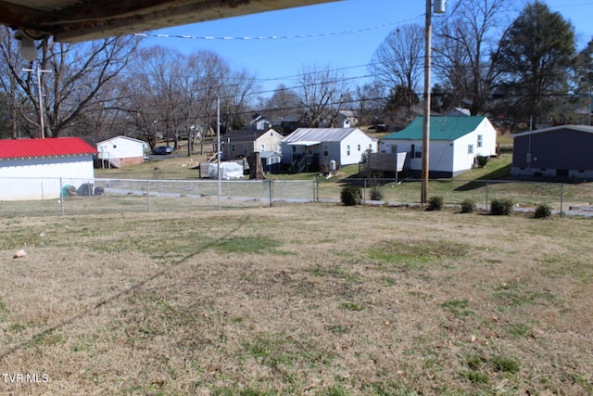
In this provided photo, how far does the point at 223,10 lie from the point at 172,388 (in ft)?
10.9

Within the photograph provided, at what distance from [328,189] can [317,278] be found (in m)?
23.8

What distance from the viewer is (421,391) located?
14.4 feet

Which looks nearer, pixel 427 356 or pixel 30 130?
pixel 427 356

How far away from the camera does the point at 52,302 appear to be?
6.53 metres

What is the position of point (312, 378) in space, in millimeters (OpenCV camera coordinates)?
(157, 1749, 4605)

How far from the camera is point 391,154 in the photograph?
117ft

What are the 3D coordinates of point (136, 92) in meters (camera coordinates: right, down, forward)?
(-18.54, -12.25, 55.19)

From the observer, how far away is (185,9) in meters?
3.58

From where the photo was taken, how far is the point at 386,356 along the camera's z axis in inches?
201

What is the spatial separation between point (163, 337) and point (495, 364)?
144 inches

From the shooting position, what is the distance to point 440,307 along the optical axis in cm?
668

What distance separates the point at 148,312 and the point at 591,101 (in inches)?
2299

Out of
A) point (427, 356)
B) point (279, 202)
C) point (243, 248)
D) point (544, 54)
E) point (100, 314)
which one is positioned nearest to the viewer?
point (427, 356)

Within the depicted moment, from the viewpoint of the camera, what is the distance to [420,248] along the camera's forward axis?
10.8 m

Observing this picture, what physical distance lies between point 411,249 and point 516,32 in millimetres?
46516

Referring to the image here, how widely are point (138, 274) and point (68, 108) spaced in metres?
43.0

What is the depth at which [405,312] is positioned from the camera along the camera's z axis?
21.2 feet

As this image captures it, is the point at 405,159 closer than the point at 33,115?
Yes

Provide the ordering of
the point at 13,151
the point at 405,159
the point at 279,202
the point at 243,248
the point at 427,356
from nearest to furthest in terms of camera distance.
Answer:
the point at 427,356
the point at 243,248
the point at 279,202
the point at 13,151
the point at 405,159

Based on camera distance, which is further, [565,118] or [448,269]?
[565,118]

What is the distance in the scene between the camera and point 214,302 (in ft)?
22.0

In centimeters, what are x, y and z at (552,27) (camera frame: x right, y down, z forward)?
(2502, -1665, 4647)
